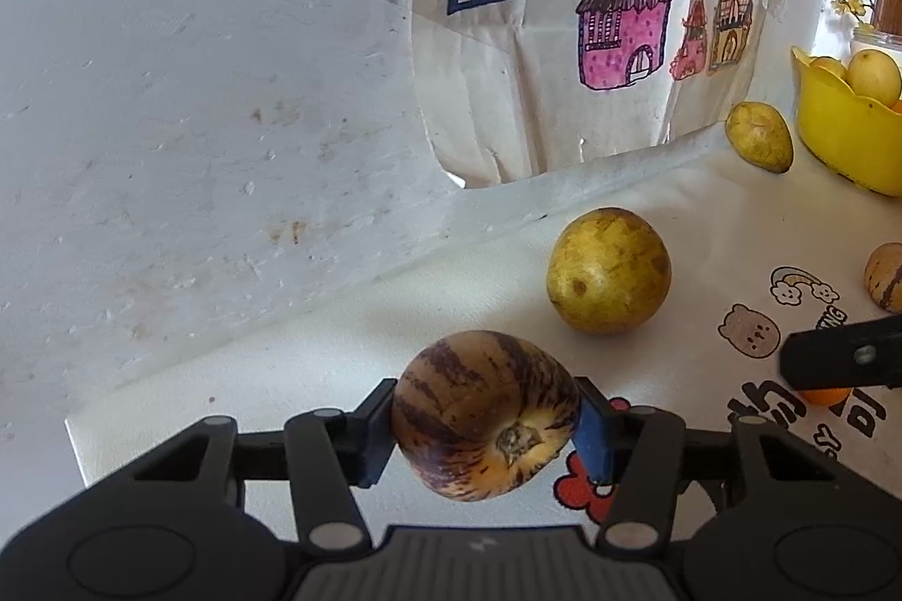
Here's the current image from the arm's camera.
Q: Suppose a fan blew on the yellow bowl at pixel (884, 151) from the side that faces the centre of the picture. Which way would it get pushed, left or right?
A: right
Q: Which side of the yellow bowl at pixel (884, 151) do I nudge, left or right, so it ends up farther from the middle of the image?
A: left
